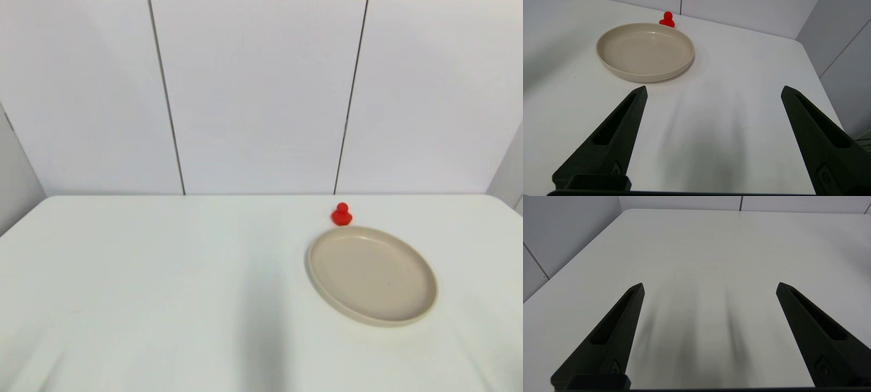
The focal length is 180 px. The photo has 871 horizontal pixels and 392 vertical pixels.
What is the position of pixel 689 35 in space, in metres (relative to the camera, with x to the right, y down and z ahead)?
(-0.025, -0.189, 0.517)

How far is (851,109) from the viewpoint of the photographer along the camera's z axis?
0.97 meters

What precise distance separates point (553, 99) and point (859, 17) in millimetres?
1005

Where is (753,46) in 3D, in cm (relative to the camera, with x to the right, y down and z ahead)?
(16.9, -16.1, 52.9)

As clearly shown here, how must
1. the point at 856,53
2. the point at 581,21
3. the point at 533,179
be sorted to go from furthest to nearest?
the point at 856,53 → the point at 581,21 → the point at 533,179

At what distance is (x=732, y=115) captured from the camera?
1.060 ft

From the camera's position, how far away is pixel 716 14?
1.941 feet

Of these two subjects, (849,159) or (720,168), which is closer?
(849,159)

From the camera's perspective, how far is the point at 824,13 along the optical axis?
0.70 metres

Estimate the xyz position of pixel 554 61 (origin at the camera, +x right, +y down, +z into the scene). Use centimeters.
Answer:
(-29.9, -7.9, 36.2)

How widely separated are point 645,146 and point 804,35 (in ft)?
2.70

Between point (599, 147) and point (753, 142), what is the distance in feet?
0.84

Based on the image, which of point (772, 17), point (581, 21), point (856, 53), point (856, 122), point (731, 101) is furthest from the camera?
point (856, 122)

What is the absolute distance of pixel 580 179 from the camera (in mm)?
60

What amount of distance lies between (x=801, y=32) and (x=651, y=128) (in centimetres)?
78.9

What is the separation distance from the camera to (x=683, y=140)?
0.898 ft

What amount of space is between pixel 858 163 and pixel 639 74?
31.3 centimetres

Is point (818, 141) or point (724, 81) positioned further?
point (724, 81)

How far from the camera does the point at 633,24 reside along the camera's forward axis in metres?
0.45

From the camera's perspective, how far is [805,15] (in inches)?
21.65

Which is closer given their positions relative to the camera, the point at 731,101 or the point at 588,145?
the point at 588,145

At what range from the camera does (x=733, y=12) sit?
57.9 centimetres

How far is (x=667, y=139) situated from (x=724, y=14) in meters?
0.49
